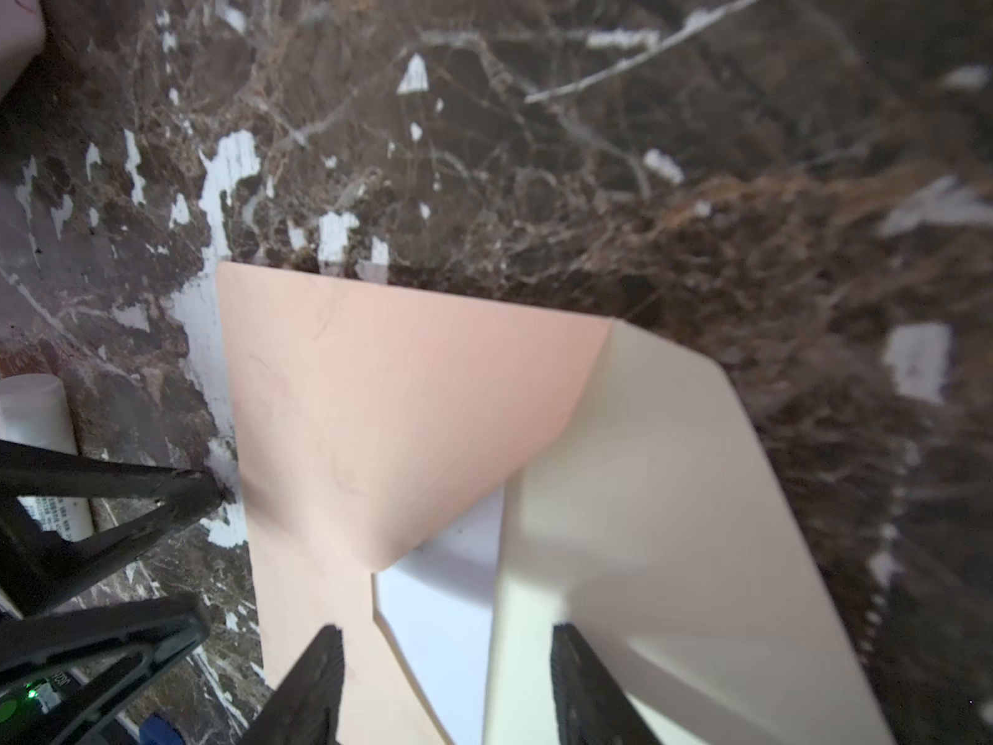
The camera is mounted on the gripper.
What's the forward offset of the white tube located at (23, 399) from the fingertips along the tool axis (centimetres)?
9.6 centimetres
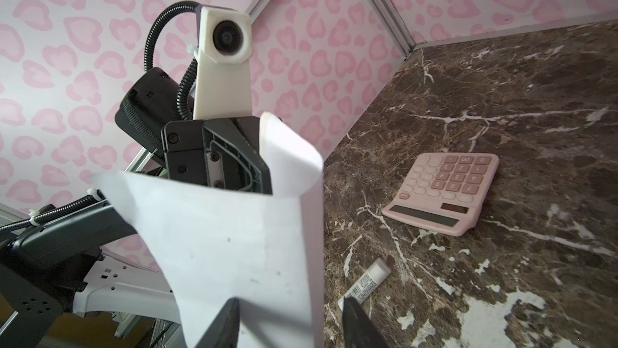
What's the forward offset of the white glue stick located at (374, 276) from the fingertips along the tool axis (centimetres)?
17.6 centimetres
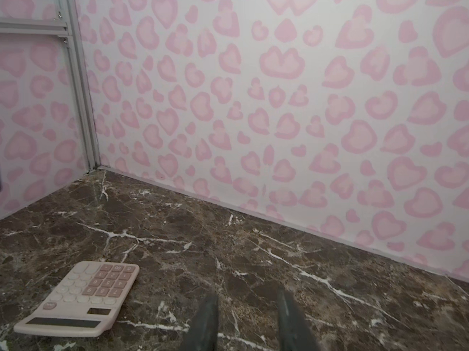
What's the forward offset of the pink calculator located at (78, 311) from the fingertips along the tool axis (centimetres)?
16.7 centimetres
